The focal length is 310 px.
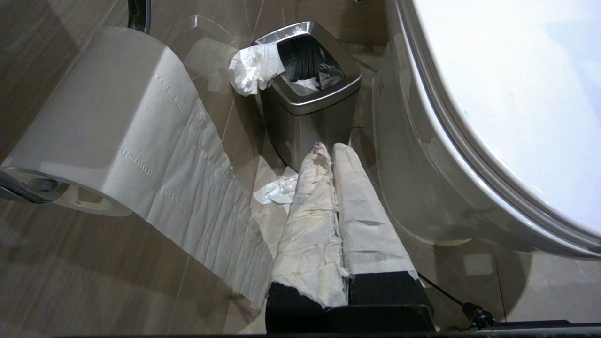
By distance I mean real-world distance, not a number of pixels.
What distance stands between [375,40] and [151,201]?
1.047 meters

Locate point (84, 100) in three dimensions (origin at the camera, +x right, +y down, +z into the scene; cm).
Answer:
(-11.3, -3.8, 15.6)

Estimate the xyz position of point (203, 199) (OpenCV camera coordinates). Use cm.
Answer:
(-8.2, 2.2, 25.2)

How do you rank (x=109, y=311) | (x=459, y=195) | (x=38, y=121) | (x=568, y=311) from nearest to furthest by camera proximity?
(x=38, y=121), (x=109, y=311), (x=459, y=195), (x=568, y=311)

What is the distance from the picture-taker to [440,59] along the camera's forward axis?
39.5cm

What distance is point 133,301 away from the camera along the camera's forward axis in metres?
0.331

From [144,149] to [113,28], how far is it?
0.079 m

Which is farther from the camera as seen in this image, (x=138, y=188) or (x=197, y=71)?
(x=197, y=71)

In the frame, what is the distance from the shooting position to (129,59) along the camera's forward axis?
0.170m

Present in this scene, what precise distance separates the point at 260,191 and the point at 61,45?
0.620 m

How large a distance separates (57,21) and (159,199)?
14.7 centimetres

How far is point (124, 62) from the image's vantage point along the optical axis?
0.169 m

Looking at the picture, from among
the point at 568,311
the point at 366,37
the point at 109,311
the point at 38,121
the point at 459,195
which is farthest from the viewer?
the point at 366,37

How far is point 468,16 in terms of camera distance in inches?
16.84

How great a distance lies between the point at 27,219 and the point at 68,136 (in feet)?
0.335

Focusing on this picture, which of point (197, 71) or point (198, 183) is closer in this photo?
point (198, 183)

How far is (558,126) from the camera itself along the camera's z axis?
13.42 inches

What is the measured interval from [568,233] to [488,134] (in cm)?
12.8

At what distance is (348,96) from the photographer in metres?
0.620

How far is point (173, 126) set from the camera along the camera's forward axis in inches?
7.58

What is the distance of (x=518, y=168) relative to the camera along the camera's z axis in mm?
319

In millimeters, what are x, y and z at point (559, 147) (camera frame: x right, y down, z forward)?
(281, -28, 329)

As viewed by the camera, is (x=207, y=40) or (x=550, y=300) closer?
(x=207, y=40)
